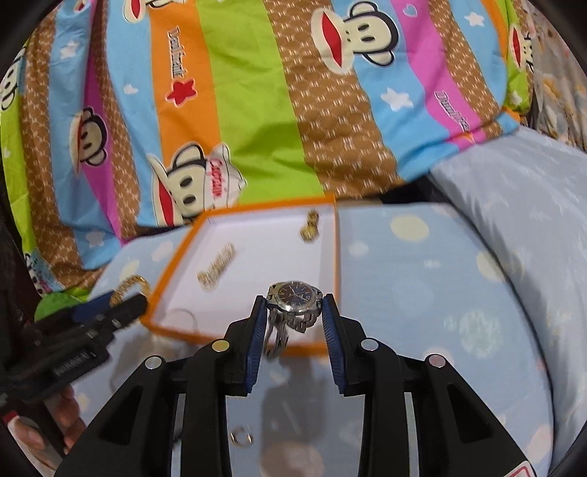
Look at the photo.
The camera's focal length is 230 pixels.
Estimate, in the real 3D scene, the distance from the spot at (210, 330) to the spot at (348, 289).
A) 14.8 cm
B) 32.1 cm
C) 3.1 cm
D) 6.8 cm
A
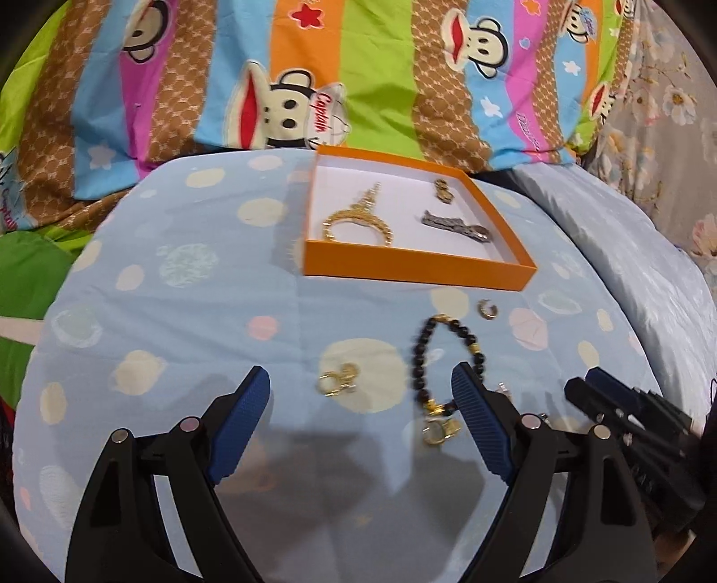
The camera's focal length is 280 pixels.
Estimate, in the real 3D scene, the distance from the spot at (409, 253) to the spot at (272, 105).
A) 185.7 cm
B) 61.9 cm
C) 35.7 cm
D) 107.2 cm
C
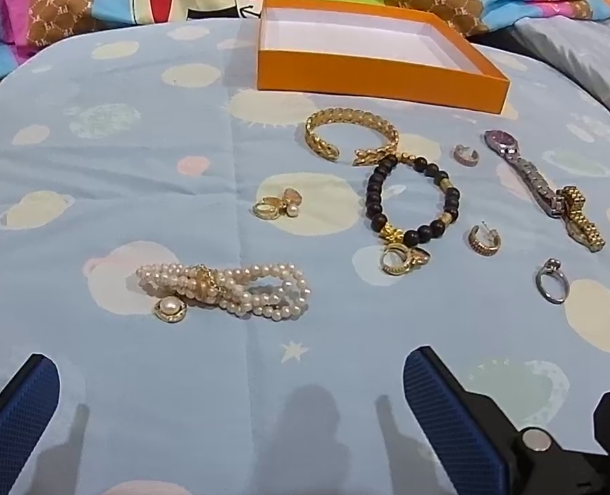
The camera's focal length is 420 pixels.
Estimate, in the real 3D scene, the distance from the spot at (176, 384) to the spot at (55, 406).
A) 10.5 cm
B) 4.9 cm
B
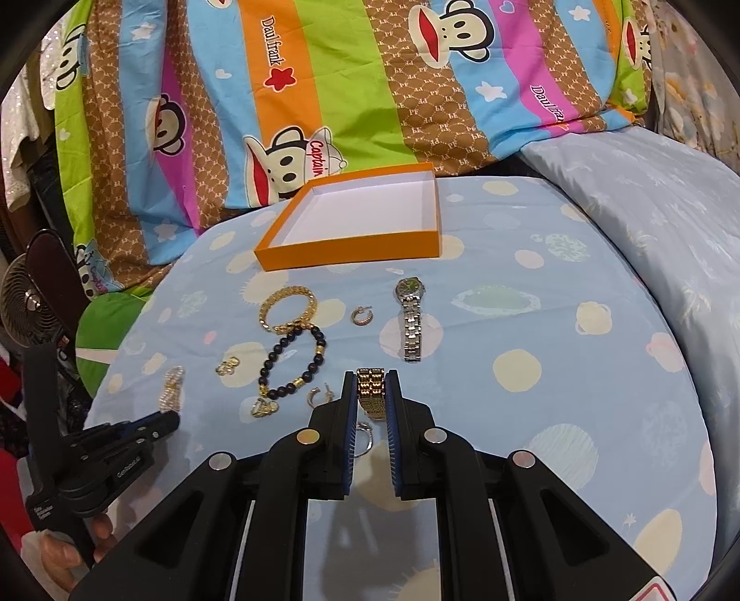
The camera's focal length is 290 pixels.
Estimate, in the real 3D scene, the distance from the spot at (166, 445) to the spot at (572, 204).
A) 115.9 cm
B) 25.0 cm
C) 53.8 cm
C
